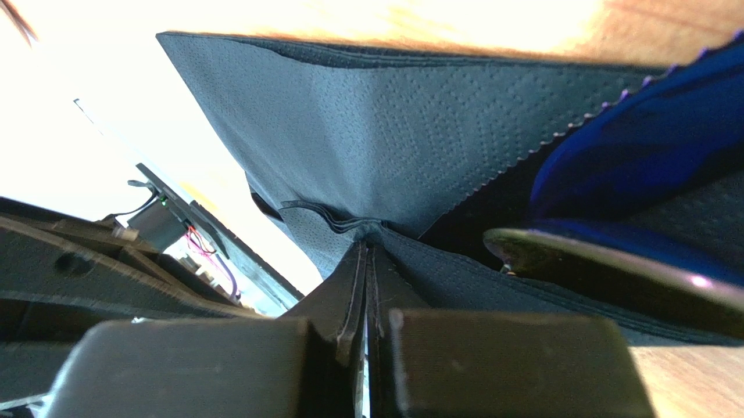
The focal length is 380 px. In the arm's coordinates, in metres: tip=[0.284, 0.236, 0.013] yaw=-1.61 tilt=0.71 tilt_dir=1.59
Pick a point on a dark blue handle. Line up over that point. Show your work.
Dark blue handle: at (629, 166)
Spot straight below the gripper: (370, 245)
Offset right in the image ≈ 0.057 m
Offset up in the image ≈ 0.082 m
Image right, in the arm's axes = (cos(yaw), sin(yaw)) = (cos(-1.61), sin(-1.61)) = (-0.039, -0.999)
Image up, in the arm's axes = (-sin(yaw), cos(yaw)) = (0.999, -0.039)
Move = offset right × image right + offset up × image up = 0.057 × (-0.039, -0.999) + 0.082 × (0.999, -0.039) = (0.080, -0.060) m
New position = tip + move = (0.284, 0.236) + (0.080, -0.060) = (0.364, 0.176) m
Length of the move = √(0.080² + (-0.060)²) = 0.100 m
Already lined up (within 0.02 m)? 0.100 ≥ 0.02, so no
